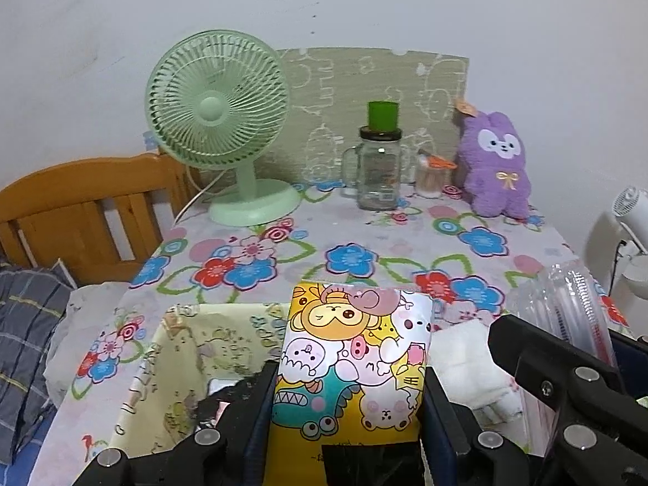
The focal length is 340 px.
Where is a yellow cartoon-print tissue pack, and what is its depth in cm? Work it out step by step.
Pixel: (350, 374)
Endpoints: (273, 389), (421, 404)
Apparent size = √((421 - 273)² + (404 - 389)²) = 149 px
Real size ≈ 4.5 cm
Depth = focal length × real size / apparent size = 340 × 4.5 / 149 = 10.3 cm
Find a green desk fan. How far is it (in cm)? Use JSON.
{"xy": [220, 119], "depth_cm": 40.0}
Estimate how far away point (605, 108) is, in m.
0.552
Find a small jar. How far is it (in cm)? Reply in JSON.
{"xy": [431, 175], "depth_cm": 60.5}
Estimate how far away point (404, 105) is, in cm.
59.8
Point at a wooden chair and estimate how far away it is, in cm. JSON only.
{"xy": [76, 214], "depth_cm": 67.3}
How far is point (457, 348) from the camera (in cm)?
30.2
